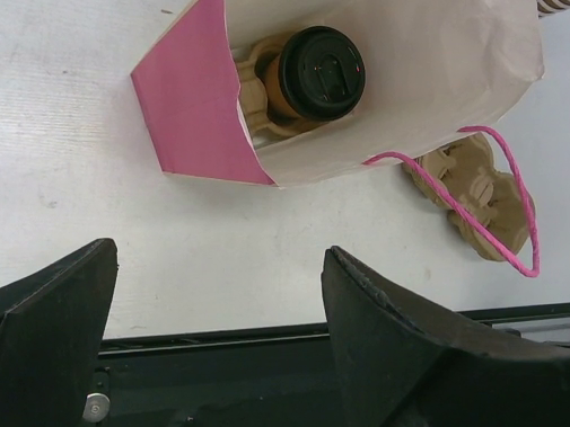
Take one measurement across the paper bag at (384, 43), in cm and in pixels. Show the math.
True size ≈ 32.6 cm
Opposite edges: (136, 93), (536, 13)
Apparent size = sqrt((536 - 136)^2 + (93 - 13)^2) = 408 px
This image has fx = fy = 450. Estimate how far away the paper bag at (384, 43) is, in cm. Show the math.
Depth = focal length * true size / apparent size = 450 * 32.6 / 408 = 36.0 cm
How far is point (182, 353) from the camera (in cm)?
48.8
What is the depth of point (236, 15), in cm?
32.2
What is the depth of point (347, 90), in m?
0.41
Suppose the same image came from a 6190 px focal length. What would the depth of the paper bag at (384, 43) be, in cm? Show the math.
Depth = focal length * true size / apparent size = 6190 * 32.6 / 408 = 494.6 cm
